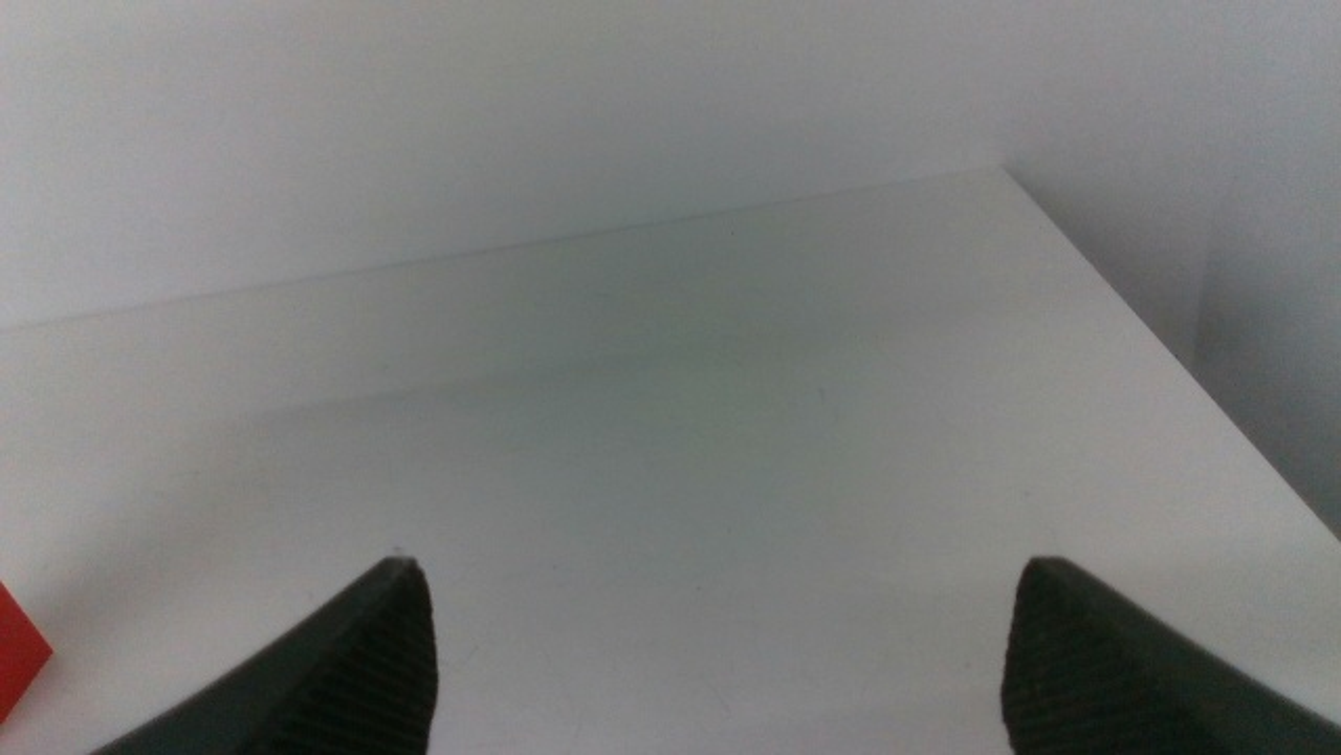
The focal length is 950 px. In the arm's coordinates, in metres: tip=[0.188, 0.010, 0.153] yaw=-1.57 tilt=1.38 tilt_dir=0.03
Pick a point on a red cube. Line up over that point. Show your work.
Red cube: at (26, 651)
Where the gripper would land: below the picture
Error right in the picture ≈ -0.271 m
Error up in the picture ≈ 0.161 m
Picture right, in the arm's axes = (cos(yaw), sin(yaw)) = (cos(-1.57), sin(-1.57)) = (0.001, -1.000)
Picture up, in the arm's axes = (-sin(yaw), cos(yaw)) = (1.000, 0.001)
Move = error right × picture right + error up × picture up = -0.271 × (0.001, -1.000) + 0.161 × (1.000, 0.001) = (0.161, 0.271) m
Goal = tip + move = (0.188, 0.010) + (0.161, 0.271) = (0.349, 0.281) m
Distance to move = √(0.161² + 0.271²) = 0.315 m
Lined up before moving (within 0.02 m)? 0.315 ≥ 0.02, so no
